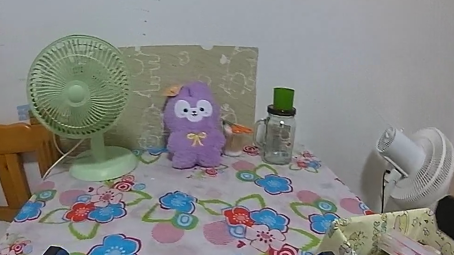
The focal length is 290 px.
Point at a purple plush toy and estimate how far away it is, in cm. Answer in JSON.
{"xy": [192, 111], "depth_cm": 68.0}
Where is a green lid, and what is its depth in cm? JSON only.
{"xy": [283, 94], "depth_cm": 64.0}
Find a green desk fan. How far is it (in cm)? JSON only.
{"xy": [77, 80], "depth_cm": 49.5}
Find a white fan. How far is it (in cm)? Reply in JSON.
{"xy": [423, 159], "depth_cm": 67.0}
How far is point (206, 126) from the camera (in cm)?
67.6
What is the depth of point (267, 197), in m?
0.560
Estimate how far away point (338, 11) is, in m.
0.670
